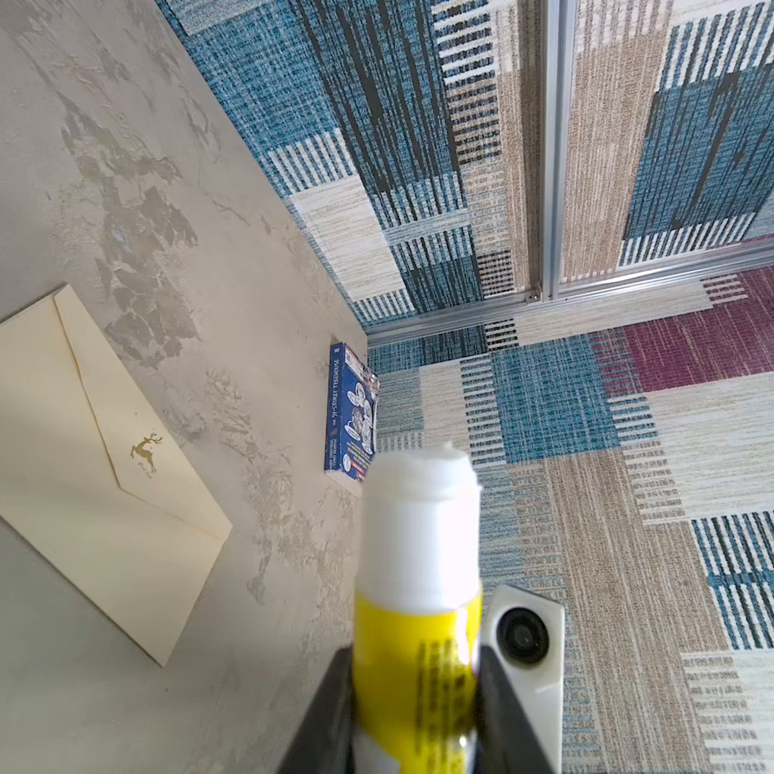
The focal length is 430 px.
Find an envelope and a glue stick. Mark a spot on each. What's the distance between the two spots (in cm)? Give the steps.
Envelope: at (29, 409), depth ≈ 23.7 cm
Glue stick: at (416, 584), depth ≈ 7.6 cm
Gap in the image plane ≈ 21.2 cm
Depth gap = 23.7 − 7.6 = 16.1 cm
Total distance = √(gap in the image plane² + depth gap²) = √(21.2² + 16.1²) = 26.6 cm
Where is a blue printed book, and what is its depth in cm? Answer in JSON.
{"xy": [351, 382], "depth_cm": 67.7}
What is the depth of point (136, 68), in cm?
36.3
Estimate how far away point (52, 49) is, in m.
0.29
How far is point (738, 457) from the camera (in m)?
0.67
